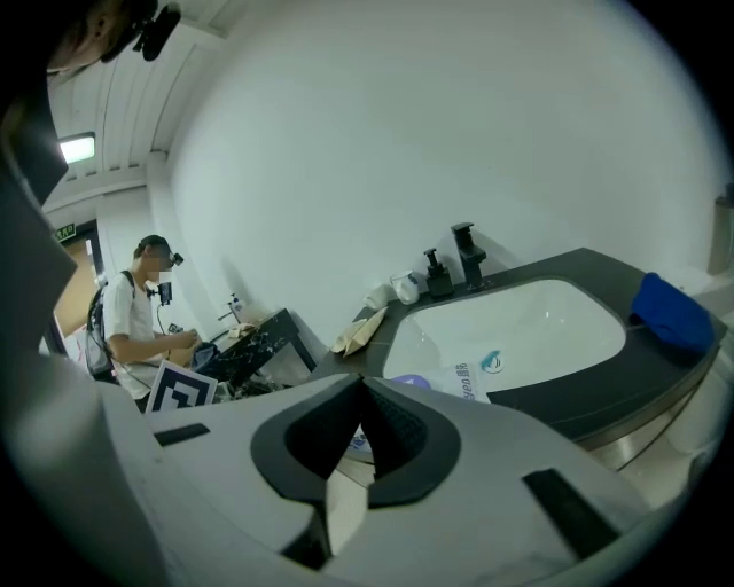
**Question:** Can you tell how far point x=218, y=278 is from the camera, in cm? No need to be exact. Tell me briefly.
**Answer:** Measured from the camera, point x=218, y=278 is 101 cm away.

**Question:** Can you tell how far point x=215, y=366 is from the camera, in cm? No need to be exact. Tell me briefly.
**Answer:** Measured from the camera, point x=215, y=366 is 47 cm away.

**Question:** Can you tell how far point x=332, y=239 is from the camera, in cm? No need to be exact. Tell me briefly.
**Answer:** Measured from the camera, point x=332, y=239 is 60 cm away.

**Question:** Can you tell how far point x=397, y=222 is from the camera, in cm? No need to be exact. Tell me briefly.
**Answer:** Measured from the camera, point x=397, y=222 is 50 cm away.

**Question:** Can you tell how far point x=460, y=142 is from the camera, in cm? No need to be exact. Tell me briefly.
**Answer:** Measured from the camera, point x=460, y=142 is 35 cm away.

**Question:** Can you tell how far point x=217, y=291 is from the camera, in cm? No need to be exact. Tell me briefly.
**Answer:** Measured from the camera, point x=217, y=291 is 108 cm away.

